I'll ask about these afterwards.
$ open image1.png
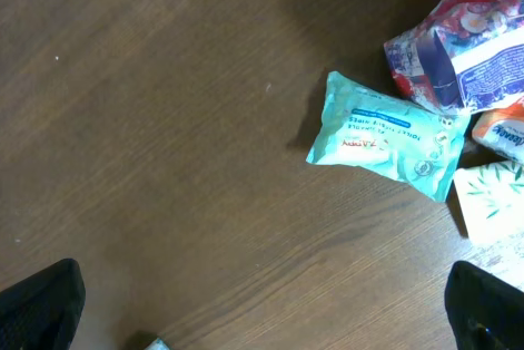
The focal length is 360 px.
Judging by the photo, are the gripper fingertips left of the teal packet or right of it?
Left.

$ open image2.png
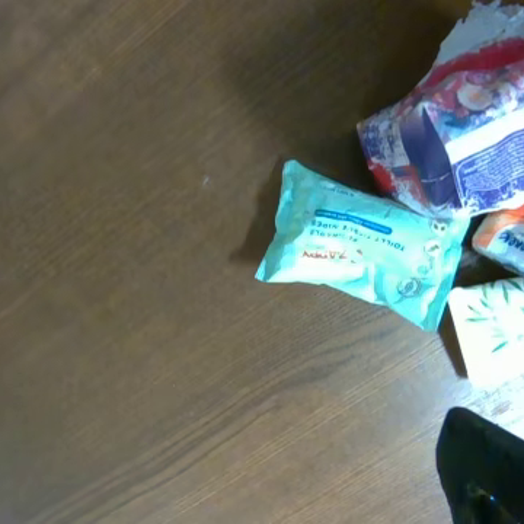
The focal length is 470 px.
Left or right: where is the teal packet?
Right.

